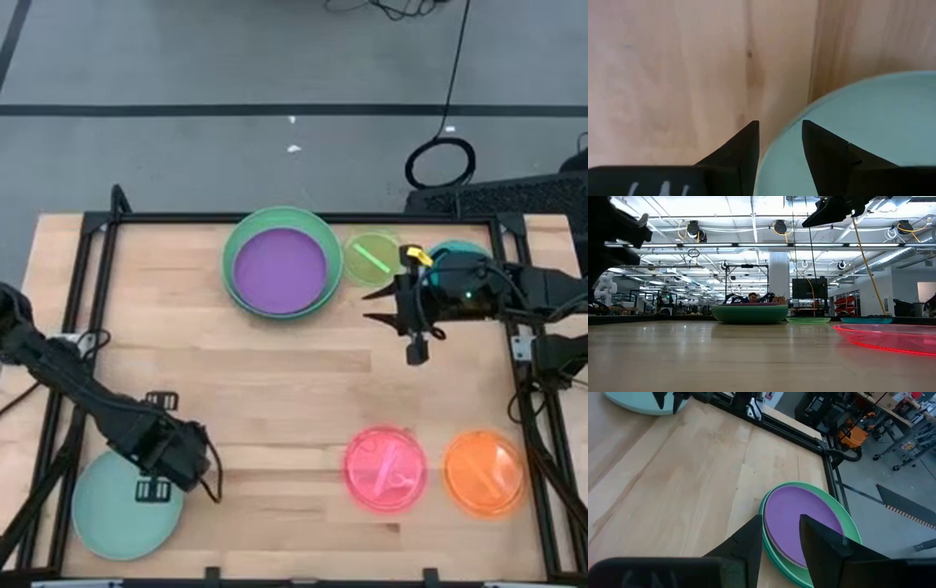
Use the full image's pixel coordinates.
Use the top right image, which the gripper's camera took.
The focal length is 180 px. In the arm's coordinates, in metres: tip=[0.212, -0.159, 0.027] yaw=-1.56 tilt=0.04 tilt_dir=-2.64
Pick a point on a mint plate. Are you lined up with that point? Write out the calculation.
Mint plate: pixel (859, 130)
Going straight down, the gripper lands at: (775, 106)
Error right in the picture ≈ 0.070 m
Error up in the picture ≈ -0.020 m
Picture right, in the arm's axes = (cos(yaw), sin(yaw)) = (cos(-1.56), sin(-1.56)) = (0.011, -1.000)
Picture up, in the arm's axes = (-sin(yaw), cos(yaw)) = (1.000, 0.011)
Move = error right × picture right + error up × picture up = 0.070 × (0.011, -1.000) + (-0.020) × (1.000, 0.011) = (-0.019, -0.070) m
New position = tip + move = (0.212, -0.159) + (-0.019, -0.070) = (0.193, -0.229) m
Distance to move = √((-0.019)² + (-0.070)²) = 0.073 m
Lined up (within 0.02 m)? 0.073 ≥ 0.02, so no
